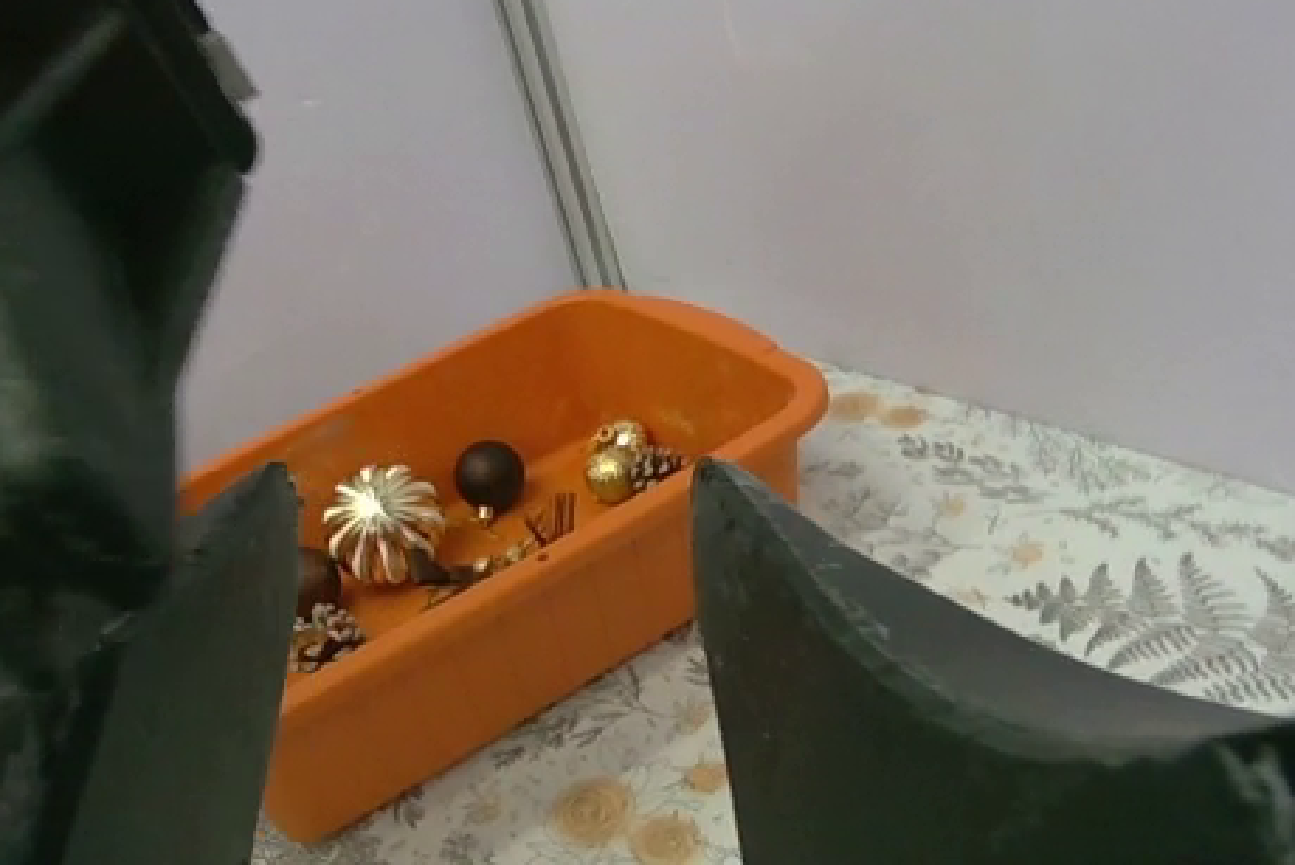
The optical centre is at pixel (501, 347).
Where is the gold fluted ornament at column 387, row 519 located with respect to the camera? Answer as x, y, z in inches, with axes x right, y down, z forward. (-2.7, 4.1, 26.3)
Can you work out the 3D position of the black ball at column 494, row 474 relative to the camera? Please use x right, y down, z forward and give the numbers in inches. (-0.2, 3.3, 28.6)
